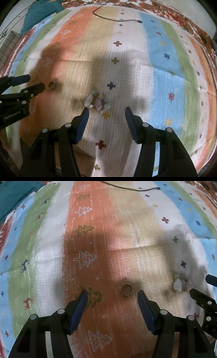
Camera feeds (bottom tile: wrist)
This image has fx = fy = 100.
Operator: How far off is the point at [77, 219] from whoever took this picture? (in inches) Digits only.
Robot: 7.9
Operator: What distance separates the point at [96, 204] from the camera? (in inches) Digits only.
Robot: 8.5
Operator: What's the depth of the point at [179, 241] in this frame? (in inches) Digits only.
Robot: 6.9
Operator: Which one is farther, camera-wise: the point at [153, 207] or the point at [180, 306]?
Robot: point at [153, 207]
Operator: What is the true 3D distance from the point at [157, 205] to the point at [165, 201]? (in inches) Digits only.
Robot: 1.8
Operator: Find the distance between the point at [157, 205] and the camera. (in inches) Digits only.
Robot: 8.4
